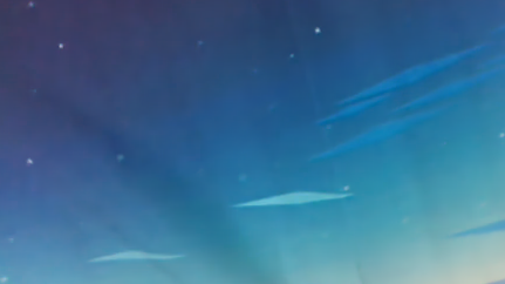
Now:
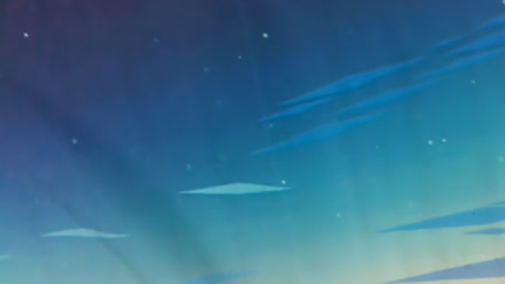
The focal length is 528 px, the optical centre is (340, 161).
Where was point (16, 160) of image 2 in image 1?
[56, 181]
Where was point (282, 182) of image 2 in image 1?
[345, 188]
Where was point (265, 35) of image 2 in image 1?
[317, 30]
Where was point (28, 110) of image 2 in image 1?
[65, 127]
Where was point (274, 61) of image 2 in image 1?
[326, 58]
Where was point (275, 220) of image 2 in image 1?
[336, 229]
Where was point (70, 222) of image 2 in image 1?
[117, 244]
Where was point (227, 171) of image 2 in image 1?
[281, 180]
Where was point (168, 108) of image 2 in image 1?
[214, 116]
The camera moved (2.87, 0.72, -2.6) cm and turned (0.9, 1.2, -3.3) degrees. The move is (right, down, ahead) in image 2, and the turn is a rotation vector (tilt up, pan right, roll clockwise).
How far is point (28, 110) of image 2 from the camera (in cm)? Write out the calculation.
Same point in image 1: (65, 127)
Lens distortion: small
Without the rotation = (65, 127) rotated by (-0.9, -1.2, 3.3) degrees = (53, 119)
Shift in x = 53 − 28 = 25 px
Pixels from centre = 53 − 340 = -287 px
Depth = (focal length × move right − pixels from centre × move ahead) / shift = (528 × 2.87 − (-287) × (-2.6)) / 25 = (1515.36 − 746.2) / 25 = 769.16 / 25 = 30.8 cm
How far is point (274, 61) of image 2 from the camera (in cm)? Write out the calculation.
Same point in image 1: (326, 58)
Lens distortion: small
Without the rotation = (326, 58) rotated by (-0.9, -1.2, 3.3) degrees = (321, 66)
Shift in x = 321 − 274 = 47 px
Pixels from centre = 321 − 340 = -19 px
Depth = (focal length × move right − pixels from centre × move ahead) / shift = (528 × 2.87 − (-19) × (-2.6)) / 47 = (1515.36 − 49.4) / 47 = 1465.96 / 47 = 31.2 cm
